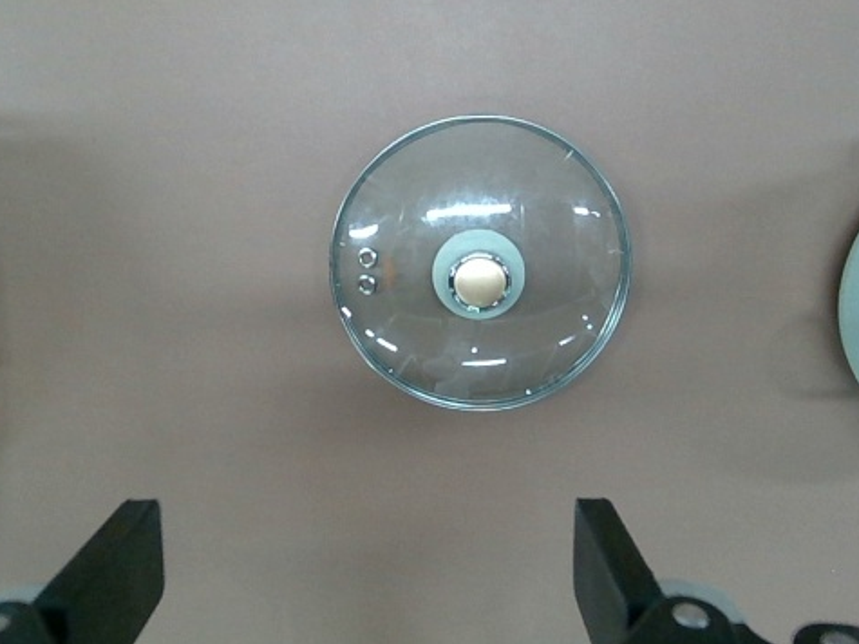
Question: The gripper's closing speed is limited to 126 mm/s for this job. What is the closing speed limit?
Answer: The closing speed limit is 126 mm/s.

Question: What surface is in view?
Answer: It is a plain, smooth greyish-beige surface.

Question: Across and up/down, how far is the point seen at 556,225 from where the TCP is pointing?
Answer: right: 12.2 cm and up: 4.7 cm

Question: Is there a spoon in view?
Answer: No, there isn't.

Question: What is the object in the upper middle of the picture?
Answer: A round clear glass lid with a knob.

Question: How far ahead of the fingertips, along the approach axis, is the point seen at 556,225?
Answer: 39.7 cm

